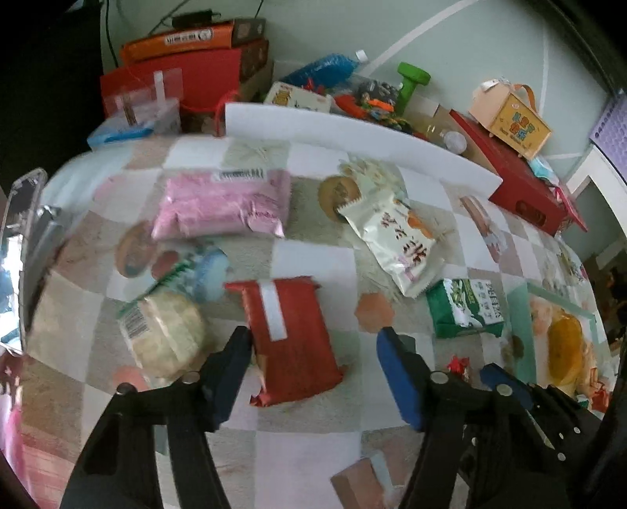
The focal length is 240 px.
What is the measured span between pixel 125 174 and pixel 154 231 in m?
0.114

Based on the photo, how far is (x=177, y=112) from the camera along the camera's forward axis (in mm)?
291

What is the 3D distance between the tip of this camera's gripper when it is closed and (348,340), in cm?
3.4

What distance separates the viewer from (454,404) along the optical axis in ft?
0.198

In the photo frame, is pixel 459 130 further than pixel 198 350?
Yes

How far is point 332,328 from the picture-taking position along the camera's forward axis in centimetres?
15.3

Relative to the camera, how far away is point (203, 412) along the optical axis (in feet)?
0.201

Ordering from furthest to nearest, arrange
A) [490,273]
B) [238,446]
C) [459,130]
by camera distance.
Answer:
1. [459,130]
2. [490,273]
3. [238,446]

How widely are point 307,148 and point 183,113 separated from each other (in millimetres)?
269

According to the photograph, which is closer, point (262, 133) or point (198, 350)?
point (198, 350)

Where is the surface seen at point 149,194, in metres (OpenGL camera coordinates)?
(-0.147, 0.068, -0.173)

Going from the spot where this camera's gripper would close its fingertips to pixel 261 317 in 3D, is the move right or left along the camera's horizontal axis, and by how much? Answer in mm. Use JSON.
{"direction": "left", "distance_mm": 26}

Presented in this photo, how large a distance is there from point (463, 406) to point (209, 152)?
0.262m

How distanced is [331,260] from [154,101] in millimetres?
406

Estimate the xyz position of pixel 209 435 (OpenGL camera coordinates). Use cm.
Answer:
(-5.9, -9.4, -10.5)

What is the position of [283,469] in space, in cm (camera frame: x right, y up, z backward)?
(-1.7, -11.5, -10.3)

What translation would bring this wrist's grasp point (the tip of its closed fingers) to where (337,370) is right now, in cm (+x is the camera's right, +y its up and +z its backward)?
(1.4, -1.8, 1.2)

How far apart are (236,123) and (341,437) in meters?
0.318

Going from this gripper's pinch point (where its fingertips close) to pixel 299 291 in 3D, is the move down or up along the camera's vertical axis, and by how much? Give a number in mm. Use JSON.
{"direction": "up", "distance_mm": 23}

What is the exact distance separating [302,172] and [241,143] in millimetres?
72

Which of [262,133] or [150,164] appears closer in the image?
[150,164]

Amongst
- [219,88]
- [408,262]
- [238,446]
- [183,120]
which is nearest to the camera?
[238,446]

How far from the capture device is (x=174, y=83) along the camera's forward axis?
0.839 ft

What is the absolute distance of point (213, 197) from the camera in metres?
0.144

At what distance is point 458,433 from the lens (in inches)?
1.90

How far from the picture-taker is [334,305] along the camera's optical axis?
0.531ft

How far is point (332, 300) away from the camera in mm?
163
